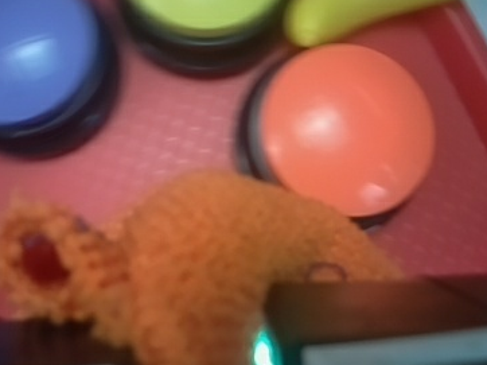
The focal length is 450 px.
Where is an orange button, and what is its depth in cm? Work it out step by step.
Position in the image: (346, 116)
Opposite edges: (266, 91), (429, 162)
Size in the image = √((429 - 266)² + (162 - 91)²) = 178 px
True size ≈ 7.2 cm
Distance from the camera = focal length × true size / size in the image = 450 × 7.2 / 178 = 18.2 cm
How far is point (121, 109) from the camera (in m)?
0.207
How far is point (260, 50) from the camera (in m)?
0.200
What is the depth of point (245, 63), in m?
0.207
